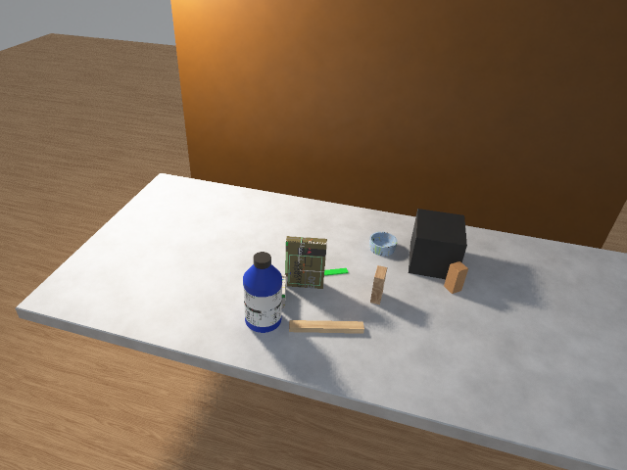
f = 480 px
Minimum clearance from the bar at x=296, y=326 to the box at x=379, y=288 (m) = 0.064
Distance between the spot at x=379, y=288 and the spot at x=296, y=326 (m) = 0.173
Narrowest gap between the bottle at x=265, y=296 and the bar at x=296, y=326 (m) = 0.016
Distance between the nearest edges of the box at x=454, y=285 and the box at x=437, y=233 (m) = 0.007
